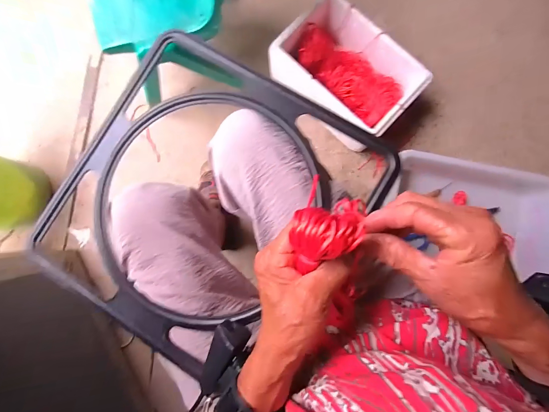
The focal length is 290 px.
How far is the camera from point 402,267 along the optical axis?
0.218 metres

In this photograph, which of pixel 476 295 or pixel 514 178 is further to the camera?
pixel 514 178

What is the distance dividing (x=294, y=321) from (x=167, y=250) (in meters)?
0.172

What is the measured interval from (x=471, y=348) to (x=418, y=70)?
1.985 feet

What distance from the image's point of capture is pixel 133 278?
32.3cm

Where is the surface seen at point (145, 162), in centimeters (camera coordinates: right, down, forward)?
(-36.3, -12.4, 79.7)

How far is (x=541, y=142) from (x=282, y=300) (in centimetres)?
96.2

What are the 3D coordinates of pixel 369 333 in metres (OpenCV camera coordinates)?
(0.097, 0.130, 0.297)

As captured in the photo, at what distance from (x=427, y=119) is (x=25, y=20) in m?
1.224

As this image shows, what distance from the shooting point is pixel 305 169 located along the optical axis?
317 mm

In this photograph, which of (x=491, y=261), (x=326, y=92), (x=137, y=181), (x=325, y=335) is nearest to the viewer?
(x=491, y=261)

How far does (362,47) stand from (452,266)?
0.696 meters

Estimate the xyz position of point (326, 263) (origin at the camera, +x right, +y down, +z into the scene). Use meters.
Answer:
(0.040, 0.044, 0.222)

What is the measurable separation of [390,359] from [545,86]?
3.512ft

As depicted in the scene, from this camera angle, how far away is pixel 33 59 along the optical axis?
0.836 metres

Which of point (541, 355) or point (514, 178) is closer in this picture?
point (541, 355)

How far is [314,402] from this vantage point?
0.241 m

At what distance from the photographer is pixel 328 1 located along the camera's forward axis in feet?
2.292

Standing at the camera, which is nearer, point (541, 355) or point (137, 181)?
point (541, 355)

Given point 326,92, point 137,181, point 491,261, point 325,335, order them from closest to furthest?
point 491,261 < point 325,335 < point 326,92 < point 137,181

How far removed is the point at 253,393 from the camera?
23.6 cm

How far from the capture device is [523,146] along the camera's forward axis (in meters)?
0.799

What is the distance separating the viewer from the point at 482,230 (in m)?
0.191
